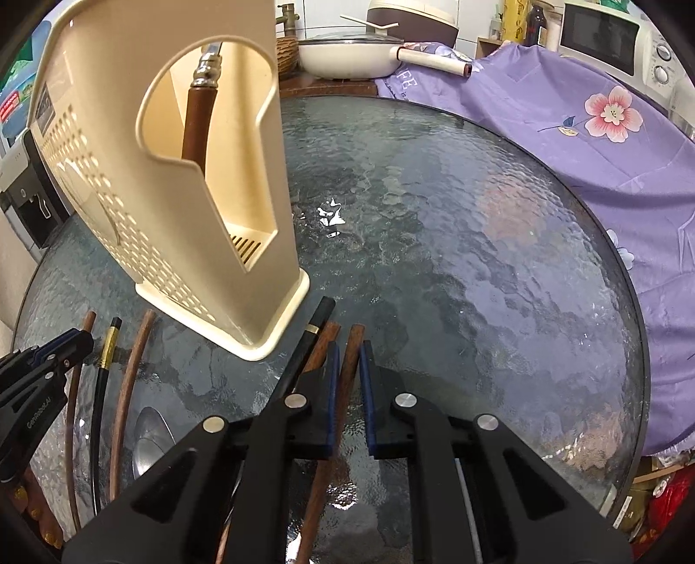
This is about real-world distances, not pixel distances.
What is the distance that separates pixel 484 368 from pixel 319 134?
325mm

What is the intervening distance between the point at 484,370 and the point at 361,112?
412mm

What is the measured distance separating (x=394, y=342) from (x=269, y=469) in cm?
10.0

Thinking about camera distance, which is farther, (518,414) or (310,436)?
(518,414)

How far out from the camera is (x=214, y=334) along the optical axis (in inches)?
5.34

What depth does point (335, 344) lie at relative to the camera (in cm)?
12.2

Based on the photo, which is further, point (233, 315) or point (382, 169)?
point (382, 169)

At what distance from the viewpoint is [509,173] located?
255 millimetres

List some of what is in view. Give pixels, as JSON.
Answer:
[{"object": "gold band", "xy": [312, 328]}]

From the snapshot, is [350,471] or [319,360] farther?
[319,360]

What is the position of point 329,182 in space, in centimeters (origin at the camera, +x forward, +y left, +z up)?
(23.5, 1.6, 9.0)

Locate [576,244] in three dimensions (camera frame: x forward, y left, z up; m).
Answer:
(0.184, -0.218, 0.035)

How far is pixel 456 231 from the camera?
0.191 m

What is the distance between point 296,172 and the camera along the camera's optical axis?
25.1 centimetres

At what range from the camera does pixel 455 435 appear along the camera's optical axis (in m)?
0.063

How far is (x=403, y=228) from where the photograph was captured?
0.193 metres

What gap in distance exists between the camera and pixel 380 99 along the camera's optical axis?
43.4 cm

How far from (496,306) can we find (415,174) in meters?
0.154
